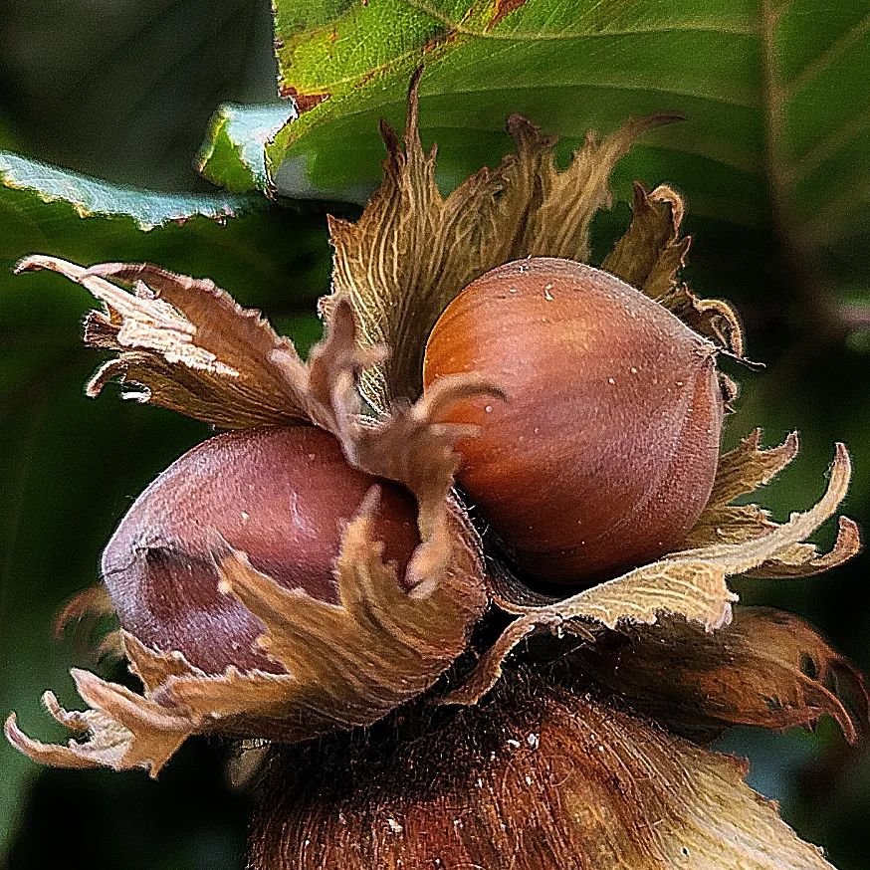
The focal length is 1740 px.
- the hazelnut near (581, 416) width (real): 1.8 cm
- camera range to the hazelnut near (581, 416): 9.2 cm
